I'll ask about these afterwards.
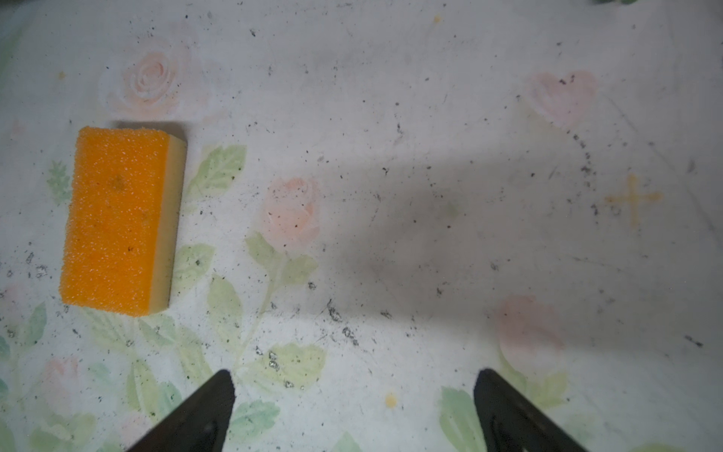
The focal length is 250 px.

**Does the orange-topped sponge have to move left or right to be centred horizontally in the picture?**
Right.

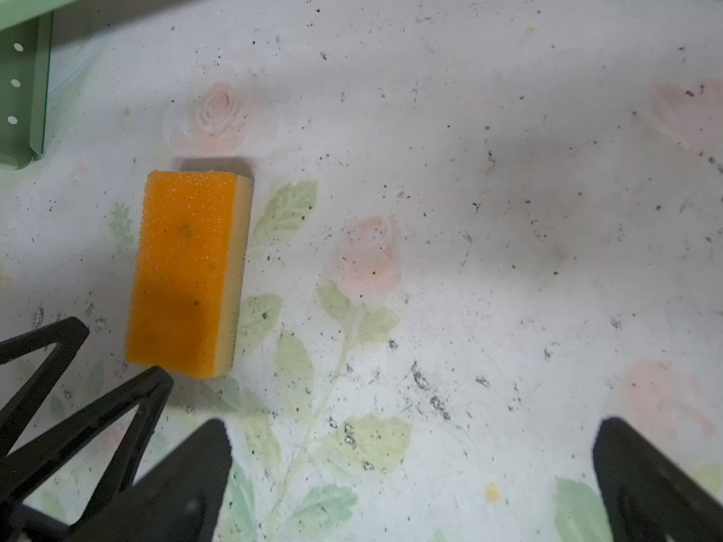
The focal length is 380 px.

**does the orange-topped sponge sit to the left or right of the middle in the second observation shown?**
Left.

